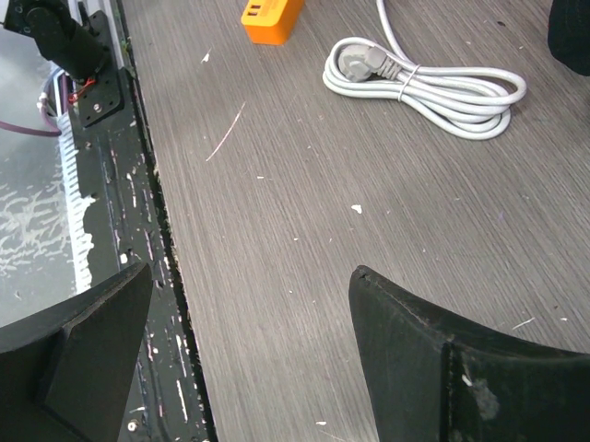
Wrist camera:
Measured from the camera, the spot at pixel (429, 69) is 366mm away.
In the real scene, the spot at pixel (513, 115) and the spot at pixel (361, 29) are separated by 176mm, point to point.
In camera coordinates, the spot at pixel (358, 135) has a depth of 389mm.
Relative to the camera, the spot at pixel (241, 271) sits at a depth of 386mm.
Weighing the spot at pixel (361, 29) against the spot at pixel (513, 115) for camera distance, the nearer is the spot at pixel (513, 115).
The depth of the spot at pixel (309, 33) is 445mm.
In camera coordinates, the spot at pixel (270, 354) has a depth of 353mm.
